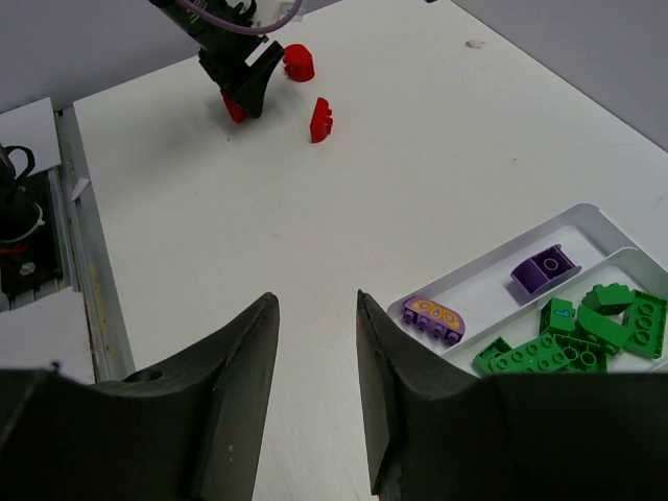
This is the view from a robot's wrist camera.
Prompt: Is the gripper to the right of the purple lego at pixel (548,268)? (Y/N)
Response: N

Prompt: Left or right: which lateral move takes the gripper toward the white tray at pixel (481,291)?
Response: right

